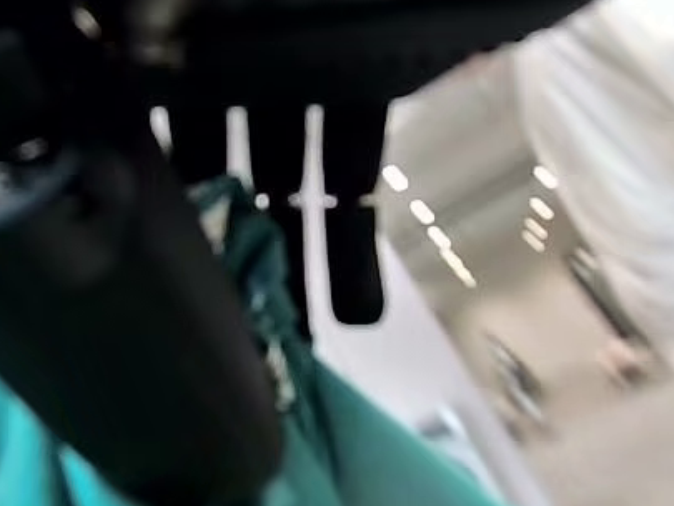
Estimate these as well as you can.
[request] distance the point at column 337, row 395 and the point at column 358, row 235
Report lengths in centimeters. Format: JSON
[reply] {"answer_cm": 4.6}
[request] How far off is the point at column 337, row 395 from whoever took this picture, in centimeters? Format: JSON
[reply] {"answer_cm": 10.2}
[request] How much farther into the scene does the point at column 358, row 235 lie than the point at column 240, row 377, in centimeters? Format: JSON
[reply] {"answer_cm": 6.4}
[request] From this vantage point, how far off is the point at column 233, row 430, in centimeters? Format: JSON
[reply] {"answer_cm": 7.1}
